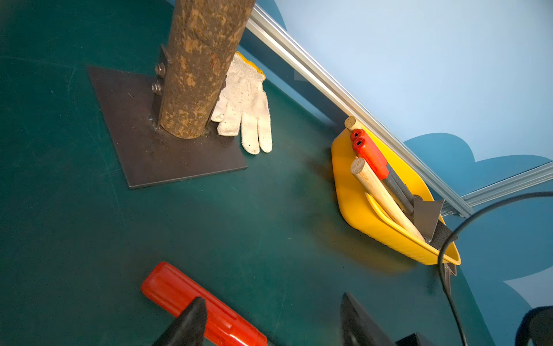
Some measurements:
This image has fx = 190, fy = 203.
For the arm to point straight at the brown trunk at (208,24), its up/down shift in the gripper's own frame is 12.4 cm up.
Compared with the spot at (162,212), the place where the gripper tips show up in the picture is lower.
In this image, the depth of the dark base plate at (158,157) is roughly 20.3 cm.
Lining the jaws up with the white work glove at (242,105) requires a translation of 5.0 cm to the left and 5.8 cm up.
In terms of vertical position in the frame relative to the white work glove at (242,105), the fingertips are further down.
